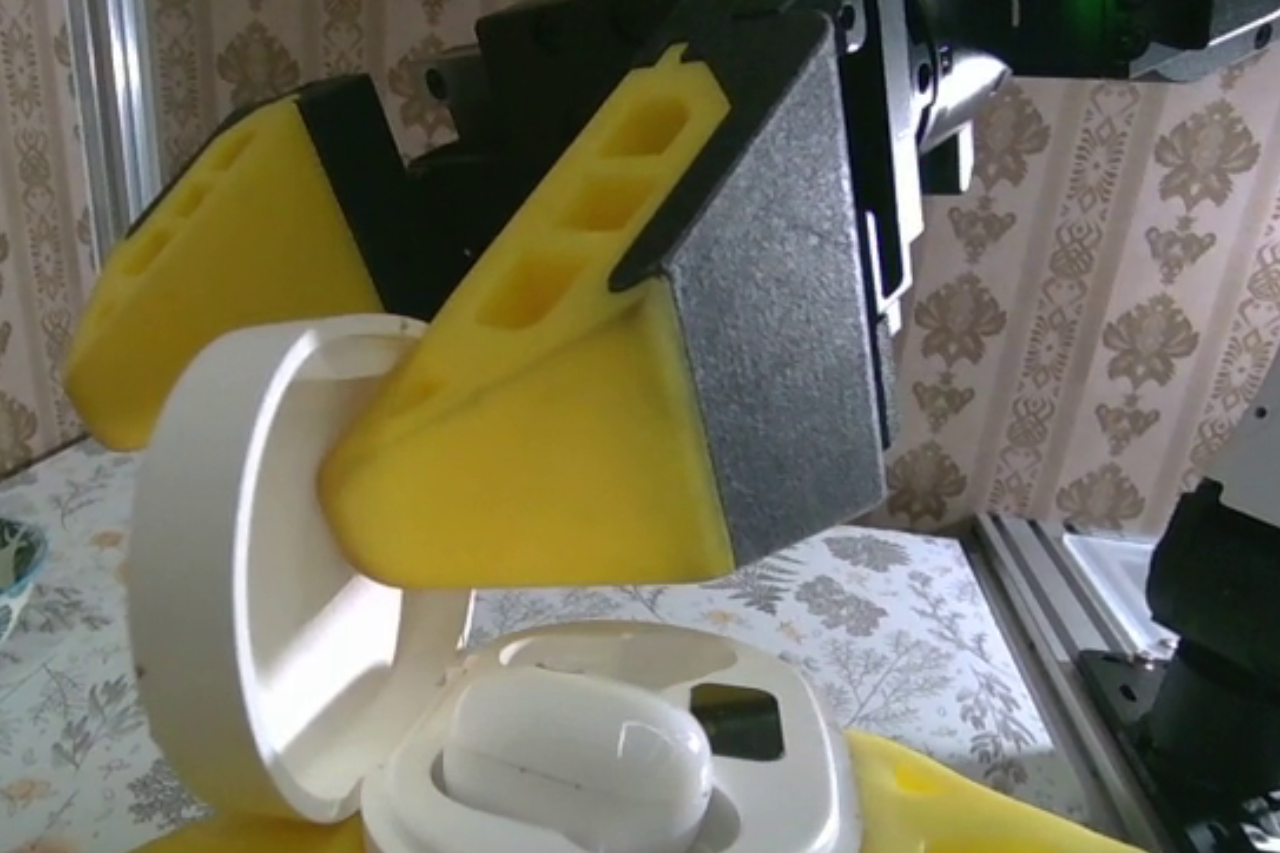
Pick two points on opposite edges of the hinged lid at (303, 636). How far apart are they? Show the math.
Real size ≈ 4.3 cm
Opposite edges: (246, 328), (337, 819)
Size in the image = √((337 − 246)² + (819 − 328)²) = 499 px
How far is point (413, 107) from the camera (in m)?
0.710
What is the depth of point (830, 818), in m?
0.073
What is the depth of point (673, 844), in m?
0.070
